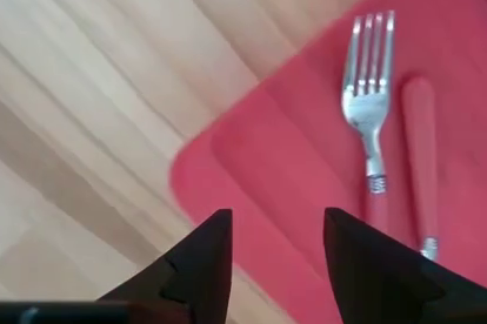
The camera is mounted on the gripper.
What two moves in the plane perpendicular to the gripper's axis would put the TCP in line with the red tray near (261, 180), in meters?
It's 0.003m left and 0.037m down.
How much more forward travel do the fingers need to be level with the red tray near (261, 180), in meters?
0.111m or so.
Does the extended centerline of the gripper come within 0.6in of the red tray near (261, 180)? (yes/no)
No.
